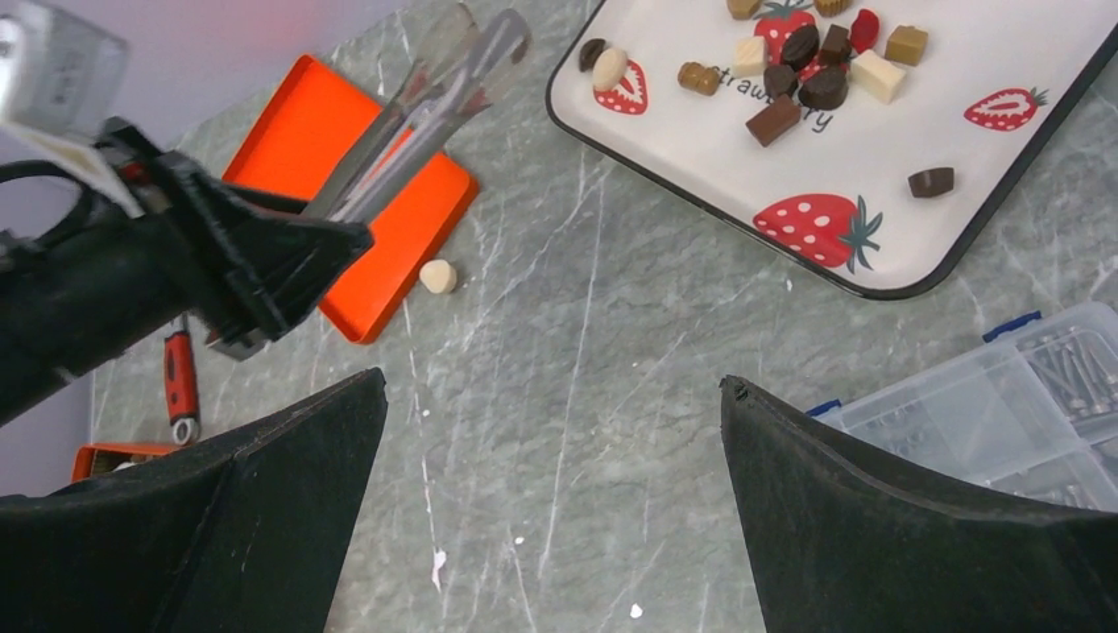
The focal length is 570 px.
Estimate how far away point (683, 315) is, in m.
0.445
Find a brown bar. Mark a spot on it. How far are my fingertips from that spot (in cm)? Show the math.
Where the fingertips would meet: pixel (547, 386), depth ≈ 14.9 cm
Brown bar: pixel (778, 118), depth ≈ 42.4 cm
Ahead = object depth - fingertip depth = 42.4 - 14.9 = 27.5 cm
Right of the fingertips ≈ 16.2 cm
Down from the fingertips ≈ -16.5 cm
Total distance = √(ahead² + right² + down²) = √(27.5² + 16.2² + (-16.5)²) = 35.9 cm
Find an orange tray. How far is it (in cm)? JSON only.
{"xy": [319, 112], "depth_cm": 65.4}
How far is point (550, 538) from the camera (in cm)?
45.6
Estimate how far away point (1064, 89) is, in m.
0.366
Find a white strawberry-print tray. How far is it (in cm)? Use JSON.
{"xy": [812, 191], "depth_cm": 41.9}
